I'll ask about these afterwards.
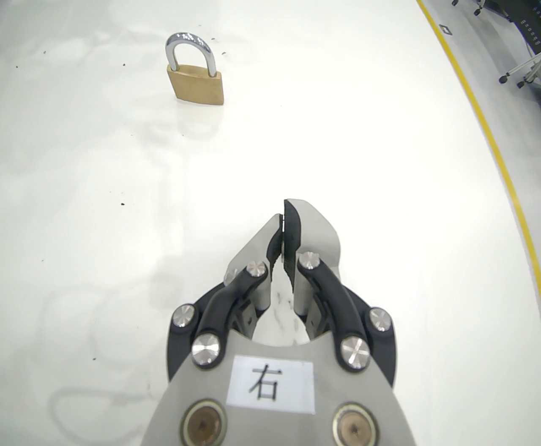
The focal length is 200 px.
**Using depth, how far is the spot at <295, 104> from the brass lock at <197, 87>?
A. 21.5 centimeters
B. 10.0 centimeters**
B. 10.0 centimeters

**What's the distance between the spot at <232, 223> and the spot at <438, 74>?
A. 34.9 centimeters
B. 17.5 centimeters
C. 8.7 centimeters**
A. 34.9 centimeters

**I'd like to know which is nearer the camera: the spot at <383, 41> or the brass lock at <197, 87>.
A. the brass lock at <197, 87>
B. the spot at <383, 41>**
A. the brass lock at <197, 87>

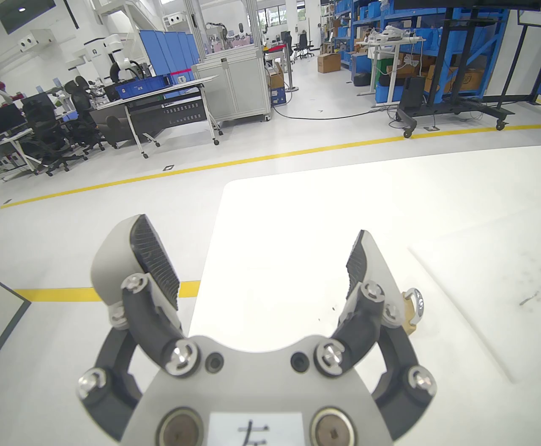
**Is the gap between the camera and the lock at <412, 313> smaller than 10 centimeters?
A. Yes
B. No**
B. No

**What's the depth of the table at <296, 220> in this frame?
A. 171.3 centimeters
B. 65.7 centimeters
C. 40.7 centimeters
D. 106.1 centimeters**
C. 40.7 centimeters

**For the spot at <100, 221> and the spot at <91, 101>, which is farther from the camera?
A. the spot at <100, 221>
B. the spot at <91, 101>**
B. the spot at <91, 101>

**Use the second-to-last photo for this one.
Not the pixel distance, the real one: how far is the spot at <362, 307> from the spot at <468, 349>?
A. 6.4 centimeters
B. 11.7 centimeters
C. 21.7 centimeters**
C. 21.7 centimeters

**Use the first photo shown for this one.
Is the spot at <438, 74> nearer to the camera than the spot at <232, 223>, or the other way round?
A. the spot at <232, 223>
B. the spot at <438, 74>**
A. the spot at <232, 223>

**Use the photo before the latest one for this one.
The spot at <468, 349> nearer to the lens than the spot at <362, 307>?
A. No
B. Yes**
A. No

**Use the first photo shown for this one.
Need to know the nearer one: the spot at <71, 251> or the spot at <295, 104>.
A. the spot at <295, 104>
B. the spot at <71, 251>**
B. the spot at <71, 251>

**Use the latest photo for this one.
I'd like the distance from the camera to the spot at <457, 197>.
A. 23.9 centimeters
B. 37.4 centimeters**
B. 37.4 centimeters

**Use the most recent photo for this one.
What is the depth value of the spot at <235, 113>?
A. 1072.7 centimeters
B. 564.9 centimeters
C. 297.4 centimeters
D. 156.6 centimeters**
C. 297.4 centimeters

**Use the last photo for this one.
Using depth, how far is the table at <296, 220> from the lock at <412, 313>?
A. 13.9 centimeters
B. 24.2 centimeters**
B. 24.2 centimeters

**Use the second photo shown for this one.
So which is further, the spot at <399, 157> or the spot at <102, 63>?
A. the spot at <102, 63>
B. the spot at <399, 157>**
A. the spot at <102, 63>

